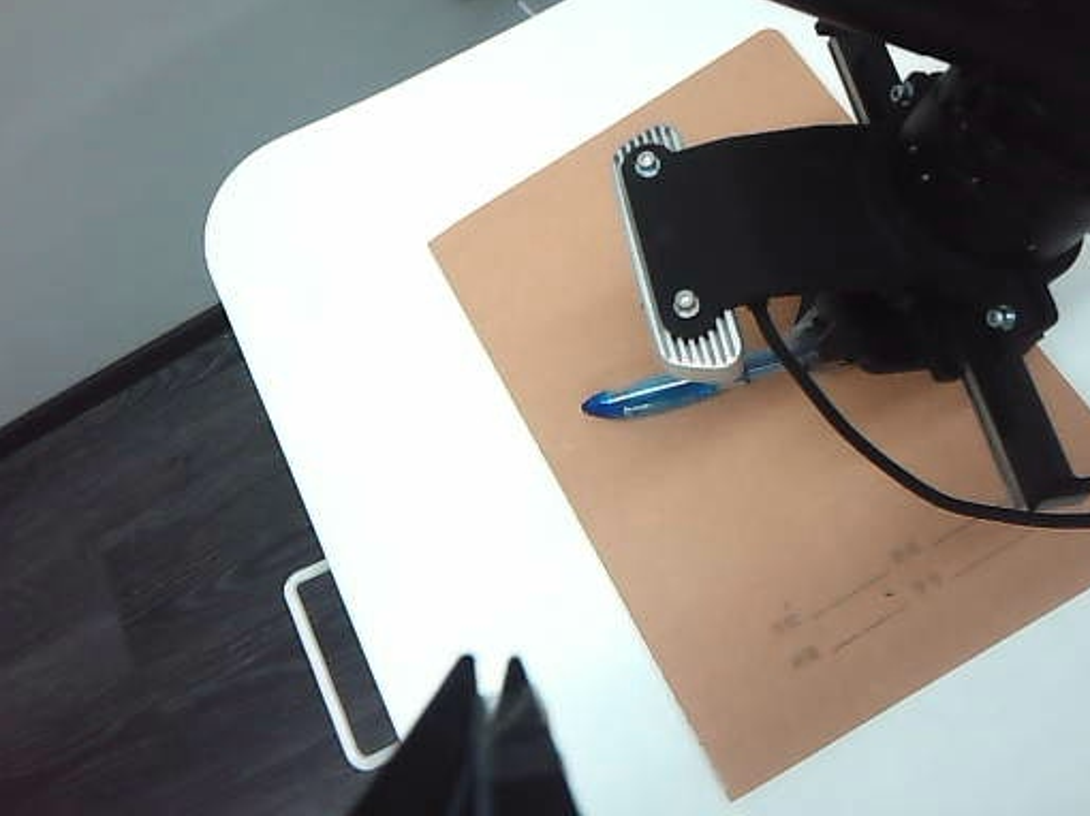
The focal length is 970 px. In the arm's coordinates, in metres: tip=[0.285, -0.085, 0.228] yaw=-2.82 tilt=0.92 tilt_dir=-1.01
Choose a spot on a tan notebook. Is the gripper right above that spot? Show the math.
Tan notebook: at (798, 592)
Going straight down, the gripper lands at: (780, 698)
Offset right in the picture ≈ 0.008 m
Offset up in the picture ≈ 0.035 m
Picture right, in the arm's axes = (cos(yaw), sin(yaw)) = (cos(-2.82), sin(-2.82)) = (-0.949, -0.316)
Picture up, in the arm's axes = (-sin(yaw), cos(yaw)) = (0.316, -0.949)
Move = offset right * picture right + offset up * picture up = 0.008 * (-0.949, -0.316) + 0.035 * (0.316, -0.949) = (0.003, -0.036) m
Target = tip + move = (0.285, -0.085) + (0.003, -0.036) = (0.288, -0.121) m
Length of the move = sqrt(0.003^2 + (-0.036)^2) = 0.036 m
Lined up (within 0.02 m)? 0.036 >= 0.02, so no
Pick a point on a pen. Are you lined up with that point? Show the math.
Pen: at (659, 394)
Going straight down, the gripper lands at: (780, 698)
Offset right in the picture ≈ -0.040 m
Offset up in the picture ≈ 0.109 m
Picture right, in the arm's axes = (cos(yaw), sin(yaw)) = (cos(-2.82), sin(-2.82)) = (-0.949, -0.316)
Picture up, in the arm's axes = (-sin(yaw), cos(yaw)) = (0.316, -0.949)
Move = offset right * picture right + offset up * picture up = -0.040 * (-0.949, -0.316) + 0.109 * (0.316, -0.949) = (0.072, -0.091) m
Target = tip + move = (0.285, -0.085) + (0.072, -0.091) = (0.357, -0.176) m
Length of the move = sqrt(0.072^2 + (-0.091)^2) = 0.116 m
Lined up (within 0.02 m)? 0.116 >= 0.02, so no
